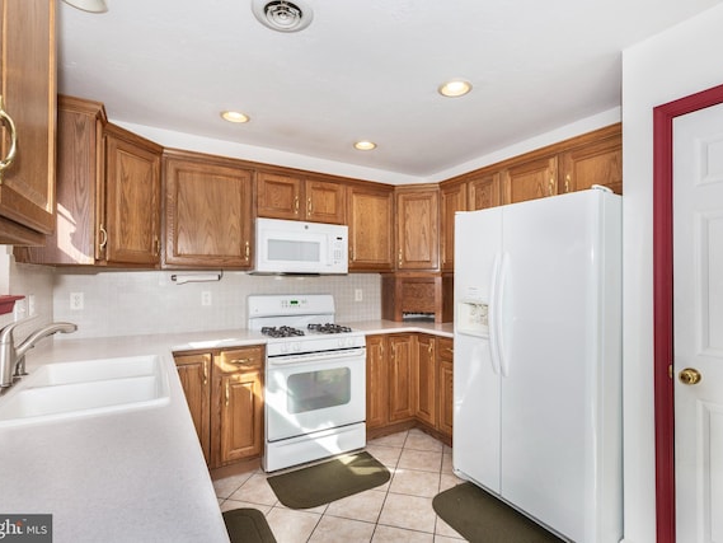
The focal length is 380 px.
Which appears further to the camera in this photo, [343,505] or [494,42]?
[343,505]

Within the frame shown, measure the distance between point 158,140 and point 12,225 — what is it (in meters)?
2.43

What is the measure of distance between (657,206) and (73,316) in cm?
337

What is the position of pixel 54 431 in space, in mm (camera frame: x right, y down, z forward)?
(-837, 436, 1065)

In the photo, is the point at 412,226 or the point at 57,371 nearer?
the point at 57,371

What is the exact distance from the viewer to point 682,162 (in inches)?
60.6

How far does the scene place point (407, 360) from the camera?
319 centimetres

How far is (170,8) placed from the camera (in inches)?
59.2

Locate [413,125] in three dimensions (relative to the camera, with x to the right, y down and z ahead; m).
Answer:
(0.36, -1.00, 2.60)

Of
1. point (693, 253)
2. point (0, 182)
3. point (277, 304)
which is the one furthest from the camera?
point (277, 304)

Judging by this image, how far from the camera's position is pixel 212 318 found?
3.02 metres

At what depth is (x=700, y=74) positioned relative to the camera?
1492 millimetres

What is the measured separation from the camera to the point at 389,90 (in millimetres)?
2125

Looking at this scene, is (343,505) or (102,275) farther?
(102,275)

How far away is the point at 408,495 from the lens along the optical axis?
2306 mm

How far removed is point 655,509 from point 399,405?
1.81 m

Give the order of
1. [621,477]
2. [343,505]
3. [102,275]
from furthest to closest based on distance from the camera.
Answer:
[102,275] → [343,505] → [621,477]

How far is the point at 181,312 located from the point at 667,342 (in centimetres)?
296

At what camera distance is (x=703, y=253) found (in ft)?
4.88

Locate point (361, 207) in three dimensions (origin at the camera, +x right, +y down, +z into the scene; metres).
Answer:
(0.00, -0.55, 3.33)

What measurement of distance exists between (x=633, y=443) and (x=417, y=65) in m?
2.02

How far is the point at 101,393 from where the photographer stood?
1.62 metres

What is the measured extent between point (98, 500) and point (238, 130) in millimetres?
2519
